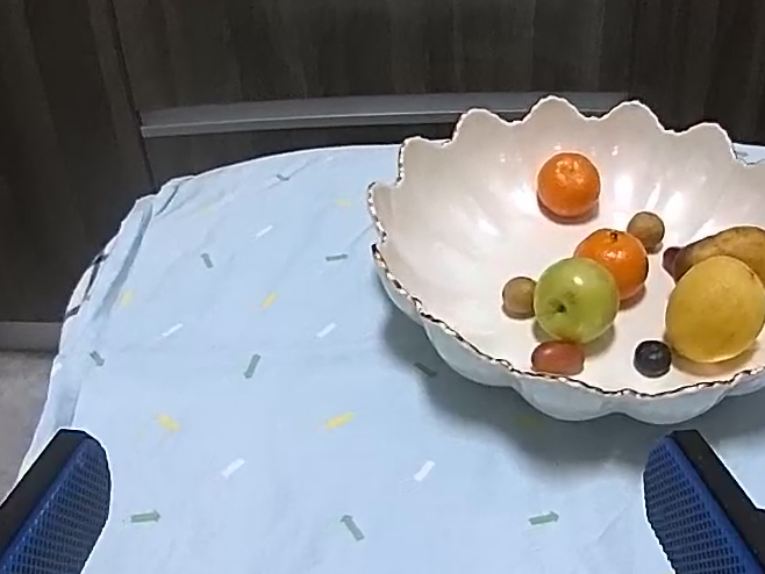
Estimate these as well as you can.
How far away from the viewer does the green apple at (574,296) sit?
Its depth is about 37.1 cm.
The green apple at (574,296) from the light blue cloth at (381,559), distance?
roughly 16.9 cm
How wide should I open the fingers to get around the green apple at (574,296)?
About 4.6 cm, judging by the image.
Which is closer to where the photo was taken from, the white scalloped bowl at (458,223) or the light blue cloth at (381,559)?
Going with the light blue cloth.
